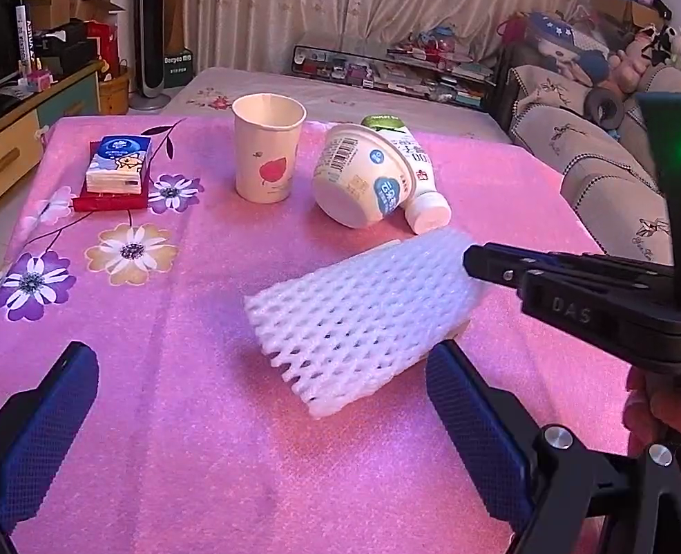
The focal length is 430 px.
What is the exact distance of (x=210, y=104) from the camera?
187.5 centimetres

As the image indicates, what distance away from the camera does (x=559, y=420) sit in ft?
0.888

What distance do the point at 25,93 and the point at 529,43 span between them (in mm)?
2672

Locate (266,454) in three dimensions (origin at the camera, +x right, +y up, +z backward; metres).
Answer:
(-0.037, -0.099, -0.221)

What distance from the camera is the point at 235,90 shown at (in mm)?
2066

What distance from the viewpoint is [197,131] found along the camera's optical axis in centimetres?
43.9

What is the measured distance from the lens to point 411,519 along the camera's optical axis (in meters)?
0.208

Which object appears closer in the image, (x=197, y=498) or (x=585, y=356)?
(x=197, y=498)

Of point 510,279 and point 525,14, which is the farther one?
point 525,14

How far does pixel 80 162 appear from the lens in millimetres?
376

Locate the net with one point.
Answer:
[357,318]

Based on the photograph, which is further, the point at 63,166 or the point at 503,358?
the point at 63,166

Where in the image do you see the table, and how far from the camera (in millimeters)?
[232, 524], 187 millimeters

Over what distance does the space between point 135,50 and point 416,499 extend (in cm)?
260.3

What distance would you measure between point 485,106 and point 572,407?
8.292ft

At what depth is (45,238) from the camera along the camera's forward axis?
0.295 m

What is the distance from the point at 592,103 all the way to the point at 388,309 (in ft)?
7.578

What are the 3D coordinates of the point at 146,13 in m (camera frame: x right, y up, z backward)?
(-1.020, 1.458, -1.842)

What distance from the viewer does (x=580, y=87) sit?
6.249 feet
